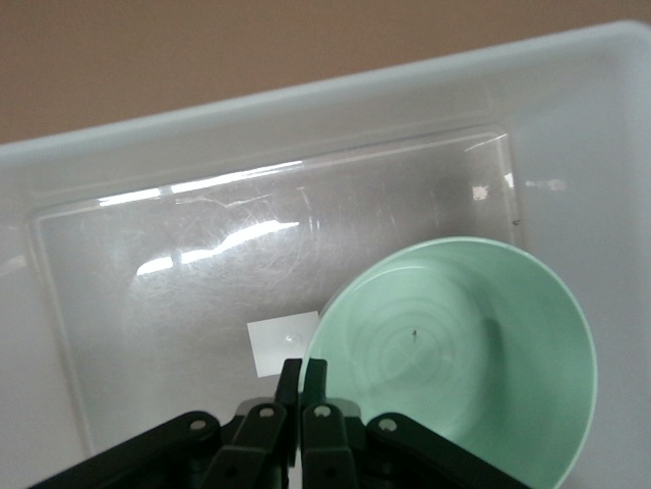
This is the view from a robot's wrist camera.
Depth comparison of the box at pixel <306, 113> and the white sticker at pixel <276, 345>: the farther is the white sticker.
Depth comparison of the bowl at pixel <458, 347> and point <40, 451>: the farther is point <40, 451>.
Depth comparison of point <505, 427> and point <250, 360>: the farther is point <250, 360>.
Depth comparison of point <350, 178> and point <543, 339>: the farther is point <350, 178>.
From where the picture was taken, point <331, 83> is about 13 cm away.
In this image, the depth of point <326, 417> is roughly 12 cm.
